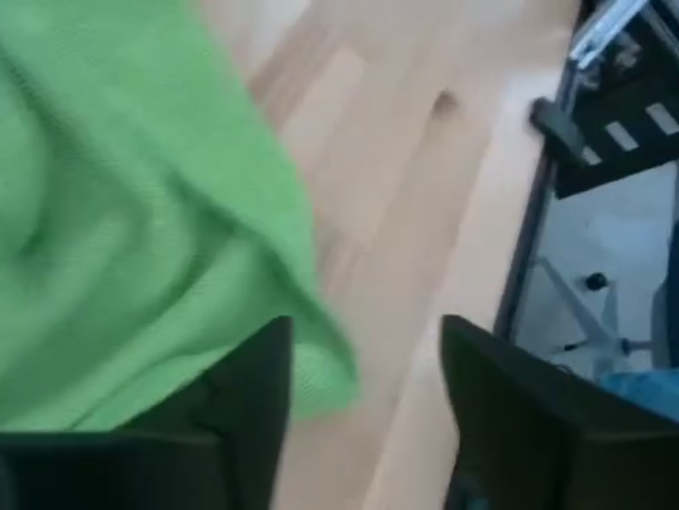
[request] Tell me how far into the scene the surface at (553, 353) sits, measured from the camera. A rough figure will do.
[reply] 154 centimetres
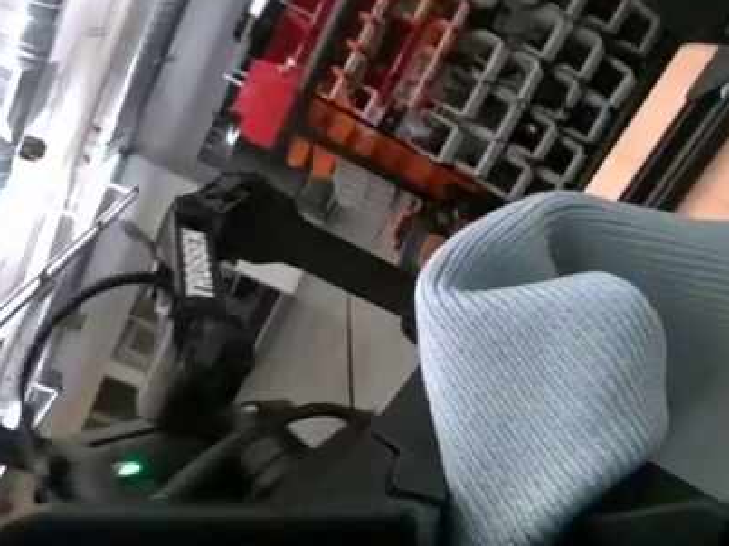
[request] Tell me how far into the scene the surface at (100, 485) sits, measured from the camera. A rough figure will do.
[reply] 27 centimetres
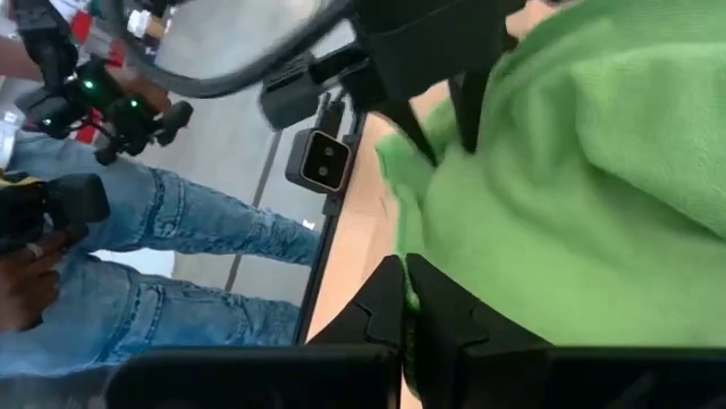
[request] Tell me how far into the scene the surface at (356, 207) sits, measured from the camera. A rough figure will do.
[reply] 31 centimetres
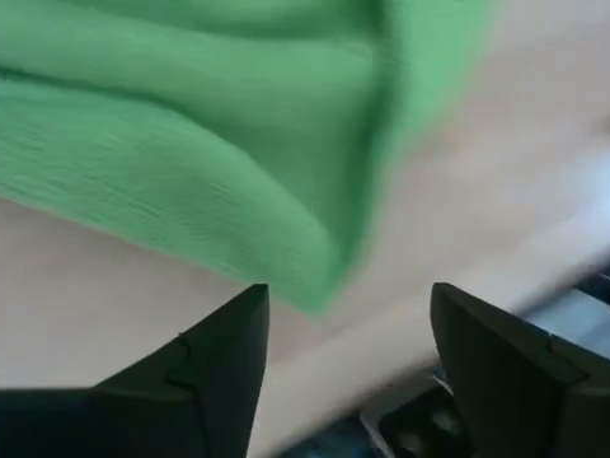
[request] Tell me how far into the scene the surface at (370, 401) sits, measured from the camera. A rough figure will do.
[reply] 18 centimetres
